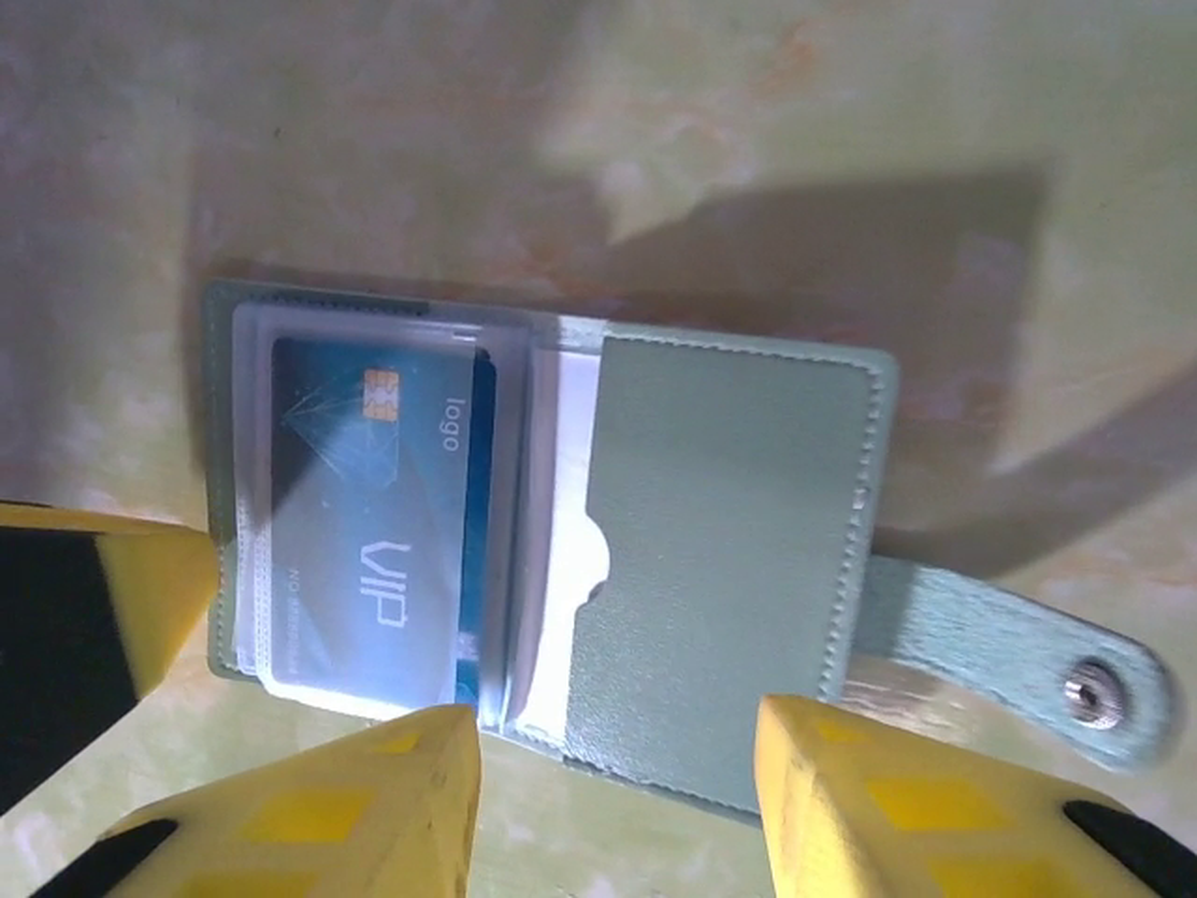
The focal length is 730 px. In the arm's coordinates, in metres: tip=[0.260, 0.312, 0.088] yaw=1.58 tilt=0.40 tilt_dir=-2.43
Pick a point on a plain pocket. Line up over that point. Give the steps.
Plain pocket: at (730, 562)
Where the gripper would land: (695, 578)
Offset right in the image ≈ 0.007 m
Offset up in the image ≈ 0.004 m
Image right, in the arm's axes = (cos(yaw), sin(yaw)) = (cos(1.58), sin(1.58)) = (-0.009, 1.000)
Image up, in the arm's axes = (-sin(yaw), cos(yaw)) = (-1.000, -0.009)
Move = offset right × image right + offset up × image up = 0.007 × (-0.009, 1.000) + 0.004 × (-1.000, -0.009) = (-0.004, 0.007) m
Goal = tip + move = (0.260, 0.312) + (-0.004, 0.007) = (0.256, 0.319) m
Length of the move = √((-0.004)² + 0.007²) = 0.008 m
Lined up before the move (within 0.02 m)? 0.008 < 0.02, so yes
